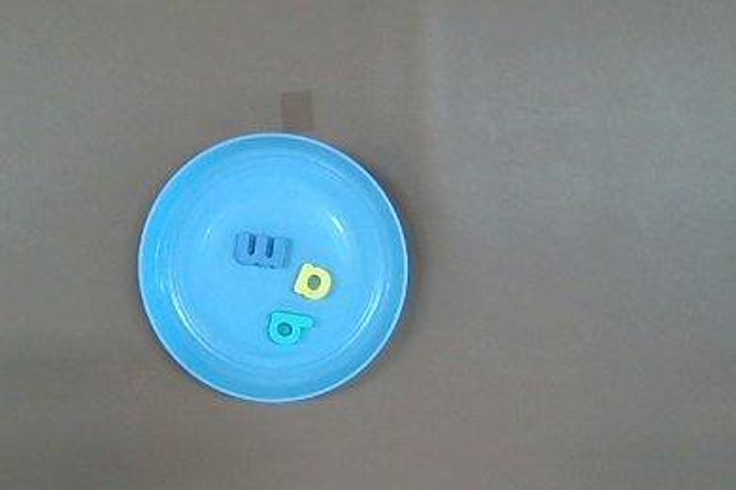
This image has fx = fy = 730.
The real width of the blue plate seen at x=272, y=262 is roughly 7.7 inches.
Looking through the camera, the blue plate seen at x=272, y=262 is about 21.7 inches away.
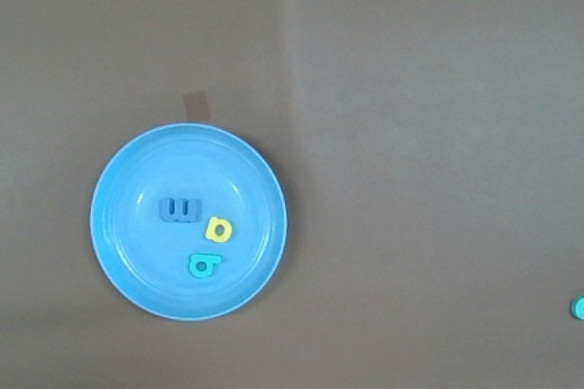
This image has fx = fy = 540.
Looking through the camera, the blue plate seen at x=187, y=210 is about 22.0 inches away.
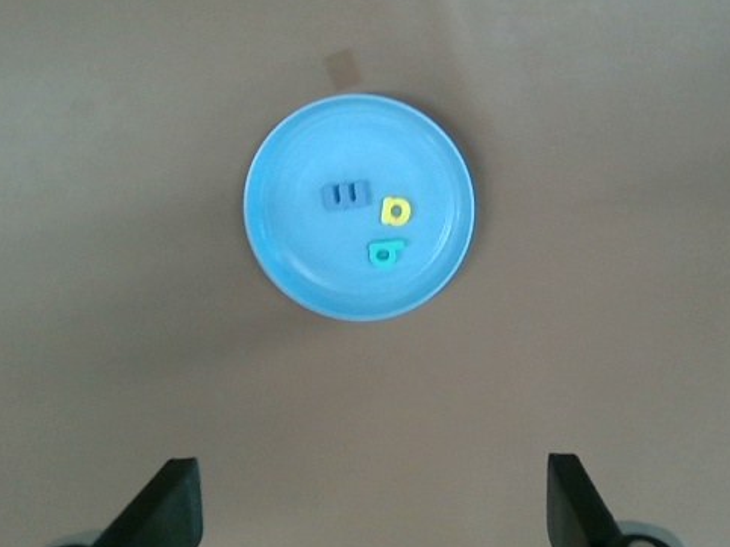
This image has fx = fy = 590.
Looking through the camera, the blue plate seen at x=359, y=206 is about 20.4 inches away.
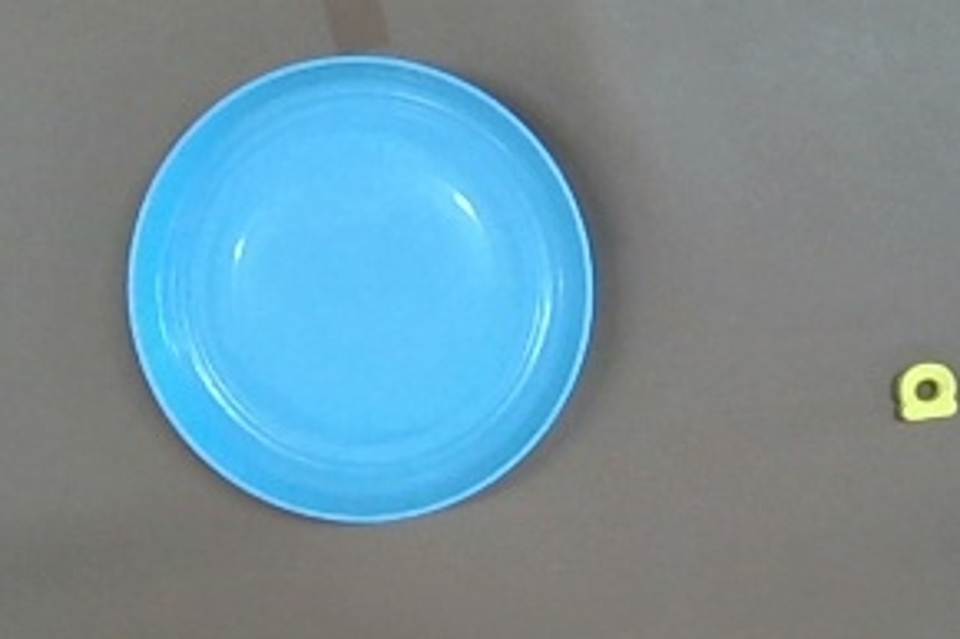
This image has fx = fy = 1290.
Looking through the camera, the blue plate seen at x=359, y=266 is about 22.1 inches away.
